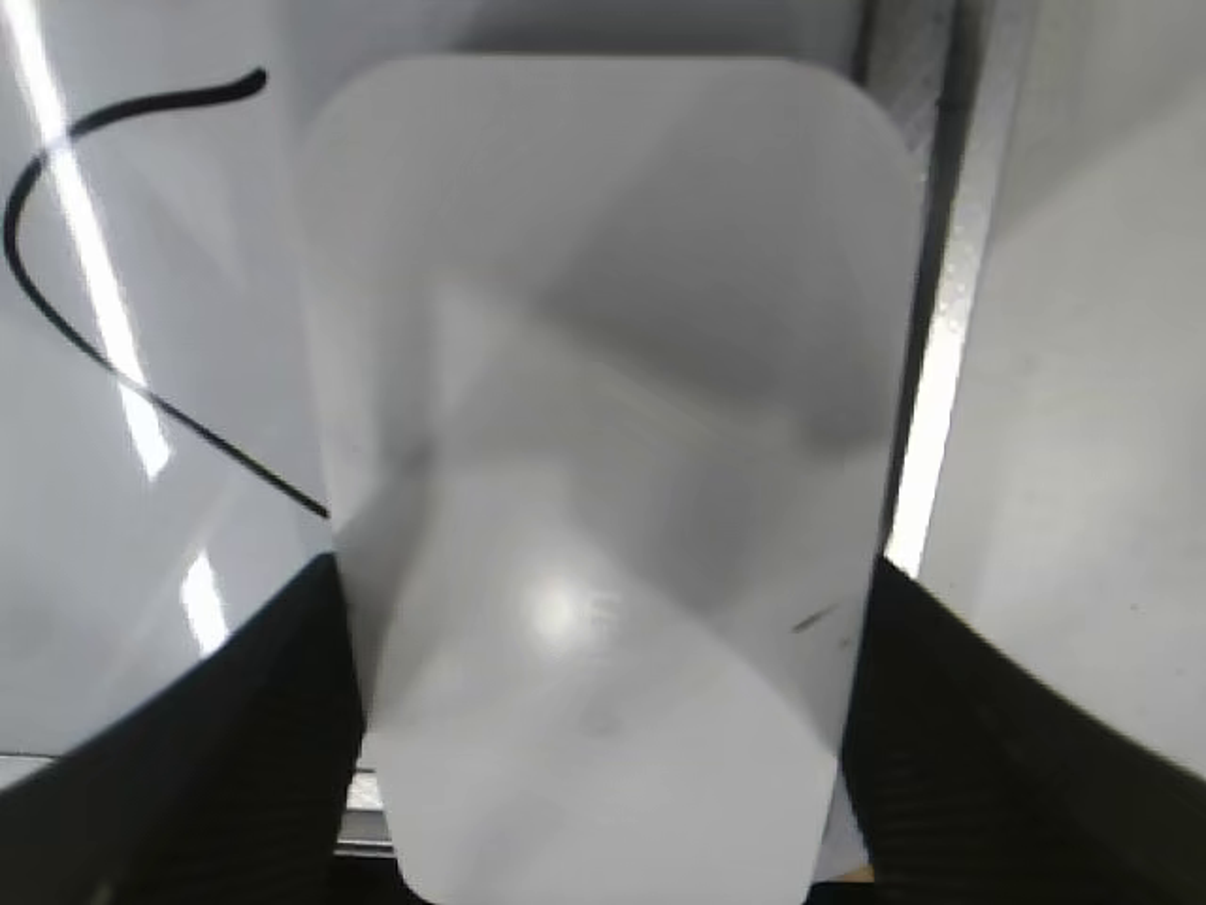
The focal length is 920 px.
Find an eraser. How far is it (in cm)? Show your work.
Pixel: (600, 474)
Opposite edges: (334, 479), (884, 479)
Apparent span = 884 - 334 = 550 px
Actual span ≈ 5.8 cm
Depth = focal length · actual span / apparent span = 920 · 5.8 / 550 = 9.7 cm
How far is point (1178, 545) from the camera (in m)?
0.15
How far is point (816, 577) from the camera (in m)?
0.10
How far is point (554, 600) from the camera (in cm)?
10.2
